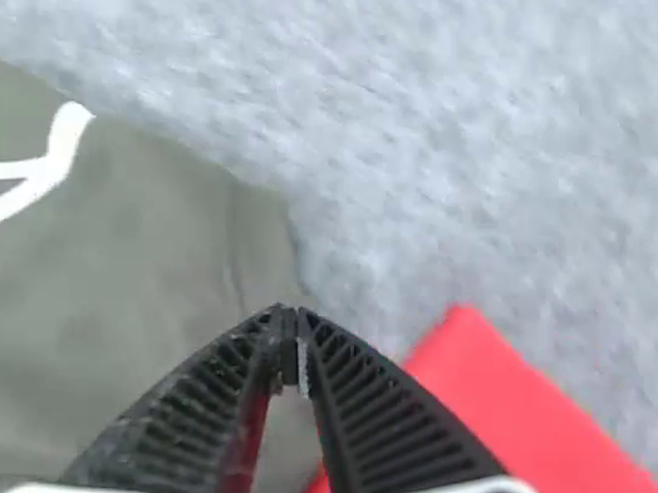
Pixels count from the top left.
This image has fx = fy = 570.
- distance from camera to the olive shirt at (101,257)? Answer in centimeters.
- I'd estimate 18.6 centimeters.
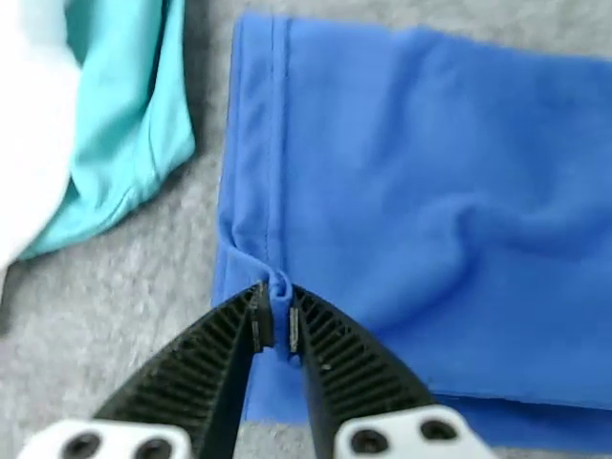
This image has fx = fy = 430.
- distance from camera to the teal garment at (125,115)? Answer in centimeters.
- I'd estimate 16.7 centimeters.
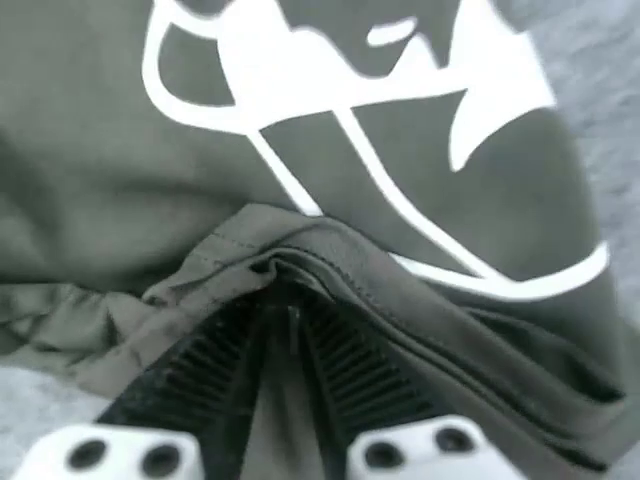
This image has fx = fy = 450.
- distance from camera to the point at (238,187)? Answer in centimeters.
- I'd estimate 10.7 centimeters.
